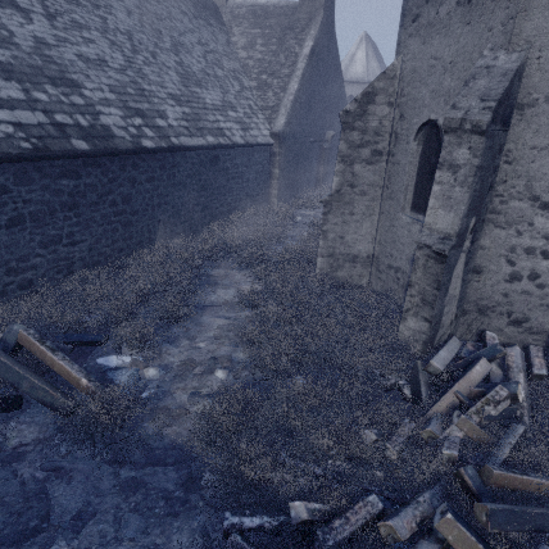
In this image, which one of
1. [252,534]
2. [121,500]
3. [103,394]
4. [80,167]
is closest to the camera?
[252,534]

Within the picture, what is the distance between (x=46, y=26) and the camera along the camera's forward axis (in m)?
10.9

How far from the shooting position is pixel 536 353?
6.70 m

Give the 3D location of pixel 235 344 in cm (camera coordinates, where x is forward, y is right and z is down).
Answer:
(749, -67, 129)

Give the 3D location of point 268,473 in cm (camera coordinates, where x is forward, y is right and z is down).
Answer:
(425, -5, 214)

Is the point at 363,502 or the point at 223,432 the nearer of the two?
the point at 363,502

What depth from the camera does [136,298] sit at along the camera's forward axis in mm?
8865

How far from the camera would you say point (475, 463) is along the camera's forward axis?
4473mm

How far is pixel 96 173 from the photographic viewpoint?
9.66 m

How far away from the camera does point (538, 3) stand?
5840 millimetres

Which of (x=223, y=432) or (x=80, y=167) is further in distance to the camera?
(x=80, y=167)

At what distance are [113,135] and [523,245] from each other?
8918 millimetres

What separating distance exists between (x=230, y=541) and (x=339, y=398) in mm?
2447

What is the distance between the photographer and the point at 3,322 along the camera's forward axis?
7235 millimetres

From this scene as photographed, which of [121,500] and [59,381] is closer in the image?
[121,500]

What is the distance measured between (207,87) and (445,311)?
12.6 m

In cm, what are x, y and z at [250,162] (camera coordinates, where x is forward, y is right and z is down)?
(1634, -79, -421)

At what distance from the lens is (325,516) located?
152 inches

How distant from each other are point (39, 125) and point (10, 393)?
17.0ft

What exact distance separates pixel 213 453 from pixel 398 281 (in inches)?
235

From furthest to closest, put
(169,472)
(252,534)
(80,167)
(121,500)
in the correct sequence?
(80,167) > (169,472) > (121,500) > (252,534)

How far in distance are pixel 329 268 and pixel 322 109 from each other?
613 inches

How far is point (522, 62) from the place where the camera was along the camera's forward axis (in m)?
5.96
